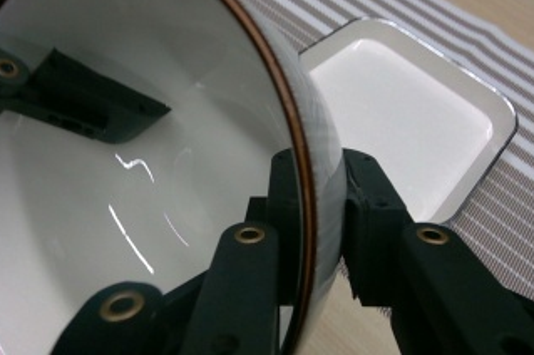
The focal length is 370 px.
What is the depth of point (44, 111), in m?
0.102
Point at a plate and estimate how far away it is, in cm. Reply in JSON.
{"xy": [419, 114], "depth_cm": 27.5}
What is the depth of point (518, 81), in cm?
32.1
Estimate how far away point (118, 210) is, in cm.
16.6
